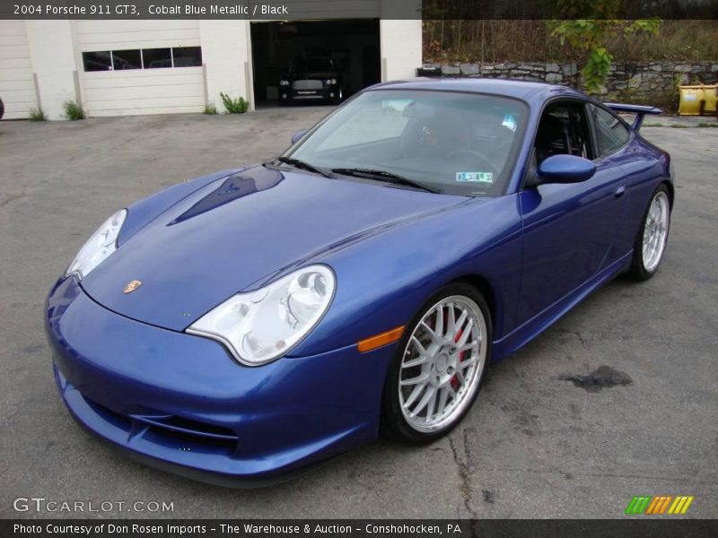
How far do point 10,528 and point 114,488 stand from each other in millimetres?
340

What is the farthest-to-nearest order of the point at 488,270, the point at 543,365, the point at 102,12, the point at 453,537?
1. the point at 102,12
2. the point at 543,365
3. the point at 488,270
4. the point at 453,537

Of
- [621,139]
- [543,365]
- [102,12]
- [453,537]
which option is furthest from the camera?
[102,12]

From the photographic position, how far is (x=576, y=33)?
50.9 feet

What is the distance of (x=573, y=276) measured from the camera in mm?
3430

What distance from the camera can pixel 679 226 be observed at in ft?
19.8

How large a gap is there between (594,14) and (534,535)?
53.0 feet

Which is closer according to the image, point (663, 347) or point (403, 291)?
point (403, 291)

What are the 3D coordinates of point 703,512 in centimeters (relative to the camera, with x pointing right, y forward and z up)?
(122, 227, -86)

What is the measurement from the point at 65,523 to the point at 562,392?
7.16 ft

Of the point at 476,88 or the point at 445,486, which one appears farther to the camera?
the point at 476,88

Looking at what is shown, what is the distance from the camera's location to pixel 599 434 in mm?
2734

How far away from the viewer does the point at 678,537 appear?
2.17 m

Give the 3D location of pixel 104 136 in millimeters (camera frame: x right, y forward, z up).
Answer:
(-5100, 12852, 2654)

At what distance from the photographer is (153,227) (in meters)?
2.94

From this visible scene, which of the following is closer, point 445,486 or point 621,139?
point 445,486

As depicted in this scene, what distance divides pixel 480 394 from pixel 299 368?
127cm

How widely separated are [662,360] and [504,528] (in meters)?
1.72

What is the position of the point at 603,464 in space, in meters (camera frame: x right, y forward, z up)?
(0.96, 2.53, -0.77)

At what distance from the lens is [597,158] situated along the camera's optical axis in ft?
12.4

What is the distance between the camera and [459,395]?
2744 mm

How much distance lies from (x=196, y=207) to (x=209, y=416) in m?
1.34

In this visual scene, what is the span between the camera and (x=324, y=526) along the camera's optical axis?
2.17 metres
